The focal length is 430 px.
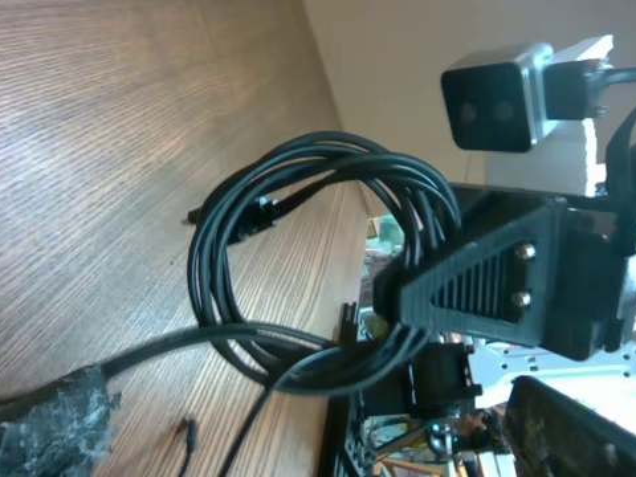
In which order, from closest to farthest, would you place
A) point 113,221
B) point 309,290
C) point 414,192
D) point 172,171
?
point 414,192 < point 113,221 < point 172,171 < point 309,290

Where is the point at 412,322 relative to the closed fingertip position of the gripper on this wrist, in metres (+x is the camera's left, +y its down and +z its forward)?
(-0.037, -0.003, 0.066)

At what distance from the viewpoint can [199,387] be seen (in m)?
0.292

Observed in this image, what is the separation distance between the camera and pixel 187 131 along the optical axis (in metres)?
0.340

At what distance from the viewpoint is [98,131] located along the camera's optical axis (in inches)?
9.85

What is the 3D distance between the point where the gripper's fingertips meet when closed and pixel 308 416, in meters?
0.391

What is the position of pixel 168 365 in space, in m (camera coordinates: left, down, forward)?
(0.094, 0.079, 0.268)

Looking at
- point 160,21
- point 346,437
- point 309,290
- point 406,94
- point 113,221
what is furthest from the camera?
point 406,94

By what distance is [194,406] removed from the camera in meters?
0.282

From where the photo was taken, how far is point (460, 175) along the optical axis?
36.42 inches

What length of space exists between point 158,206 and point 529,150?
0.224 metres

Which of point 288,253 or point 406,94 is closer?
point 288,253

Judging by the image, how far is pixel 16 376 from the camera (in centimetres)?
17.8

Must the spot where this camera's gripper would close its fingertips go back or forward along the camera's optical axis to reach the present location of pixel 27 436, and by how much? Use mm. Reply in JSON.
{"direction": "back", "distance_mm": 27}

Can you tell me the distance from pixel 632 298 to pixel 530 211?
0.060 m

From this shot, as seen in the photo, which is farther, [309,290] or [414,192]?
[309,290]

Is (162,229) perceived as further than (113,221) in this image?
Yes

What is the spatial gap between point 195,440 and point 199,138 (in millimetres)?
229

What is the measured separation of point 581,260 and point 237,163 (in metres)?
0.310

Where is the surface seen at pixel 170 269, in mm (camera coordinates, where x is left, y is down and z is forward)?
(99, 21, 287)

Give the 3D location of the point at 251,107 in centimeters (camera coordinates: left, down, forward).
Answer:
(7.4, -14.3, 47.1)

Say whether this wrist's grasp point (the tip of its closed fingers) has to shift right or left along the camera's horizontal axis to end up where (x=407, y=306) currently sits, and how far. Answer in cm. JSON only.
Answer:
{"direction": "right", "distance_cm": 3.5}

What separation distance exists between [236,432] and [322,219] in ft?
1.208

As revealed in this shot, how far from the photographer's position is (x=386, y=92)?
0.857 meters

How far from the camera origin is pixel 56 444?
0.077 m

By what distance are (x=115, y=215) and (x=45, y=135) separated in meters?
0.056

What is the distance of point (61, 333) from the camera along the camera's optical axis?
0.662 ft
